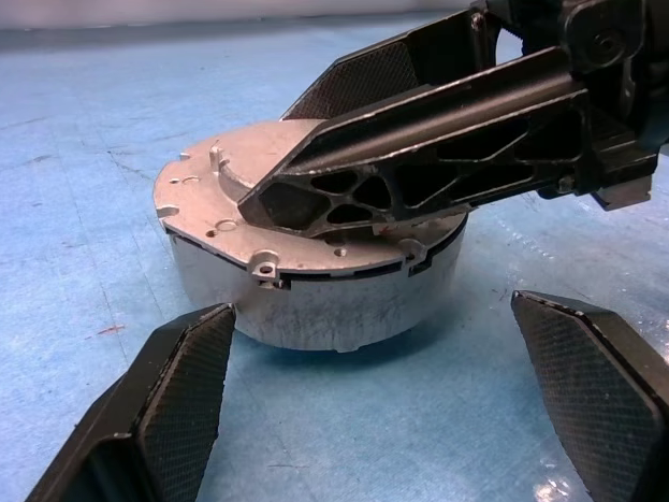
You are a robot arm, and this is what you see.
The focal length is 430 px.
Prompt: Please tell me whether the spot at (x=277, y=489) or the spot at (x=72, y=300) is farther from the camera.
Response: The spot at (x=72, y=300).

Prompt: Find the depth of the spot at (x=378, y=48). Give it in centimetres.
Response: 13.0 cm.

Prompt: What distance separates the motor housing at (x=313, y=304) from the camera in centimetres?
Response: 10.7 cm.

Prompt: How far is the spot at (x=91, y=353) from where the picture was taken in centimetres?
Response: 12.5 cm.

